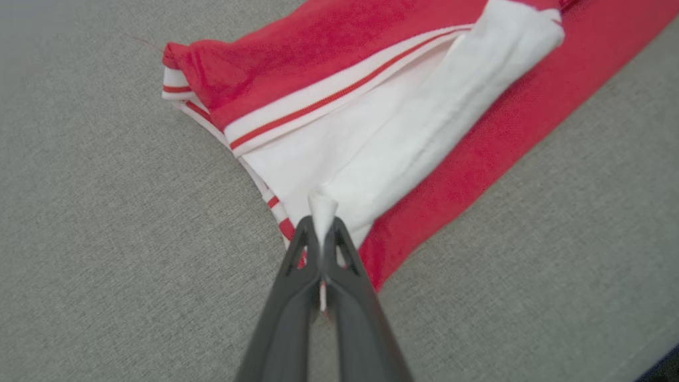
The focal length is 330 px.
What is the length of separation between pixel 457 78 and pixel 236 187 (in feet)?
0.39

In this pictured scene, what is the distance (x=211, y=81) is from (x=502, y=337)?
18.1 centimetres

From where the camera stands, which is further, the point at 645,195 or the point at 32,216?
the point at 32,216

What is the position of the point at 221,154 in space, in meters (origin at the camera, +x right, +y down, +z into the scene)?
(-0.066, -0.020, 0.179)

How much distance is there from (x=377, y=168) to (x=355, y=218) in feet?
0.07

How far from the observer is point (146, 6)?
24.0 cm

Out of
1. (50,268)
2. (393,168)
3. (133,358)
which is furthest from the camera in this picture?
(50,268)

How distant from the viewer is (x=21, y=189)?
20.2 centimetres

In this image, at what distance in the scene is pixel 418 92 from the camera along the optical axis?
13.9cm

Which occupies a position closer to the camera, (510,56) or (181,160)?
(510,56)

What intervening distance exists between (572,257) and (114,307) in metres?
0.23

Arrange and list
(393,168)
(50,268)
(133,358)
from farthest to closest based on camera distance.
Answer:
(50,268) → (133,358) → (393,168)

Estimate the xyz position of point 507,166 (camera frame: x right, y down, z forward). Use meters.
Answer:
(0.080, -0.012, 0.158)

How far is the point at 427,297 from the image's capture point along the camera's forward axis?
0.483 ft

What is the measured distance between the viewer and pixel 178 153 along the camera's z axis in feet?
0.60

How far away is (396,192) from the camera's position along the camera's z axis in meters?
0.13

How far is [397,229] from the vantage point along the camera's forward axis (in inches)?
6.00

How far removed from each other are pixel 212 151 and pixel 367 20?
0.358 feet

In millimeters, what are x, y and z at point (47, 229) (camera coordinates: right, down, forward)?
(-178, 23, 185)

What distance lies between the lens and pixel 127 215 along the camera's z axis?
0.18 metres

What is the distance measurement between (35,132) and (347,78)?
0.744ft

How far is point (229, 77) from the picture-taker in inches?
6.44
